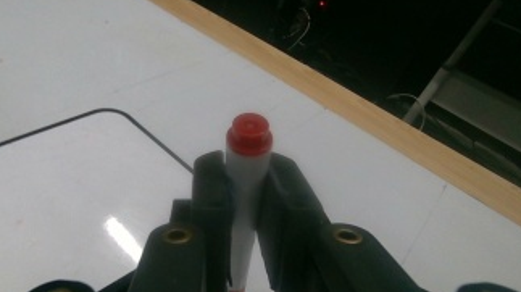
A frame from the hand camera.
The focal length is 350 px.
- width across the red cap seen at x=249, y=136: 1.1 centimetres.
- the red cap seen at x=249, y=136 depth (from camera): 8.6 centimetres.
